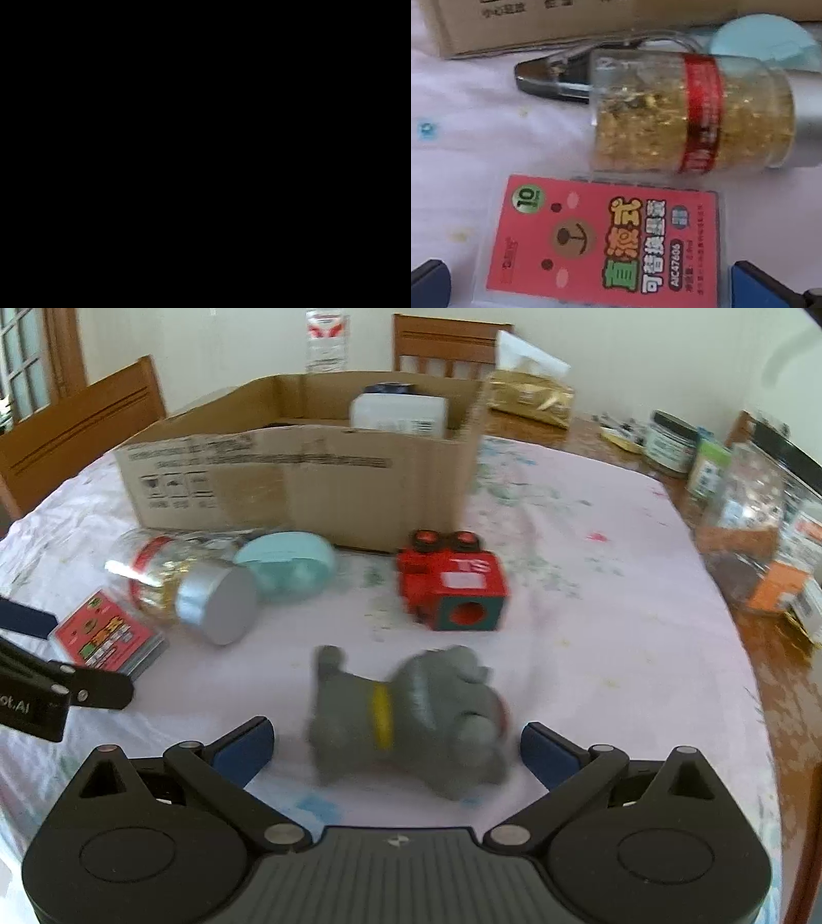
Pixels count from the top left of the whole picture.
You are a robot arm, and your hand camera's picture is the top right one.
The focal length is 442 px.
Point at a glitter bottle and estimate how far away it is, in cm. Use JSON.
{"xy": [712, 113], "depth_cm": 13.8}
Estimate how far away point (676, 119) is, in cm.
13.9
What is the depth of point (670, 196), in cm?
15.4
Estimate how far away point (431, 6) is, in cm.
17.3
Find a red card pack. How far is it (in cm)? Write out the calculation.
Position in the image: (603, 246)
Edge pixels: (495, 234), (719, 254)
Size in pixels = sqrt((719 - 495)**2 + (254 - 234)**2) = 225 px
True size ~ 7.7 cm
Depth = focal length * true size / size in pixels = 442 * 7.7 / 225 = 15.1 cm
